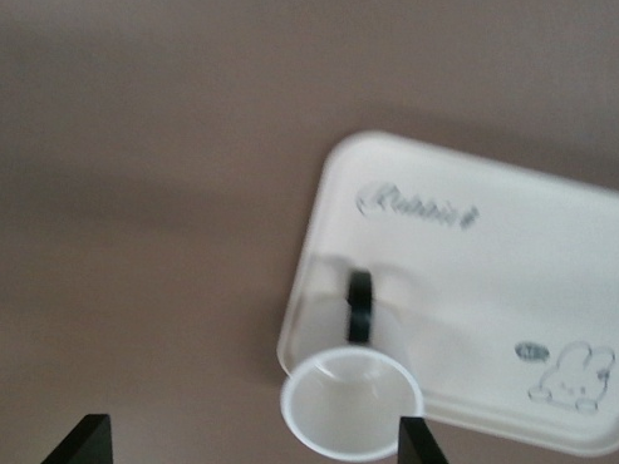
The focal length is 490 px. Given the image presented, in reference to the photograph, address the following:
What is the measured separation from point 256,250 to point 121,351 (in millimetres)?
164

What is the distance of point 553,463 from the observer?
439 mm

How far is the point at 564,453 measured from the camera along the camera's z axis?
43.4cm

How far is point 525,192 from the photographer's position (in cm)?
35.5

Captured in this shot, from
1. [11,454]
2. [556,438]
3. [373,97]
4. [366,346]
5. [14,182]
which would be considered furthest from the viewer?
[11,454]

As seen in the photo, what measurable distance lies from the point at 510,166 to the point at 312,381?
0.216 m

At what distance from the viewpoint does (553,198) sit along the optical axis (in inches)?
14.00

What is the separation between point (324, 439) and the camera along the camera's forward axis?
1.131 ft

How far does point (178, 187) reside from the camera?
1.215 feet

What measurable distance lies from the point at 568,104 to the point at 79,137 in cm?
34.6

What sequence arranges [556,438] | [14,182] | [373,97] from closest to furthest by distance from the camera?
[373,97], [14,182], [556,438]

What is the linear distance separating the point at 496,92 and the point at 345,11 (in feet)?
0.371

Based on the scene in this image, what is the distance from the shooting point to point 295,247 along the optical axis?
38.2cm

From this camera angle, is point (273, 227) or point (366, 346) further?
point (273, 227)

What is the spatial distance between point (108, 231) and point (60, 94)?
10.8cm

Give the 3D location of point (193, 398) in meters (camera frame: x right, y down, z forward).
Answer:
(-0.107, 0.155, 0.439)

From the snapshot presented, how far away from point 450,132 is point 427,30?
0.068 m

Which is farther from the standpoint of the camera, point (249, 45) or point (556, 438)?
point (556, 438)

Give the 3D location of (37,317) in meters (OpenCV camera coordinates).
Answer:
(-0.244, 0.077, 0.419)

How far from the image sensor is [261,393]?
0.433 meters

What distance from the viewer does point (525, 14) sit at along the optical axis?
0.319 meters

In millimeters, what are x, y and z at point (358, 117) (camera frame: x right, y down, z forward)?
(34, -79, 345)

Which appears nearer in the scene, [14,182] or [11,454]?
[14,182]
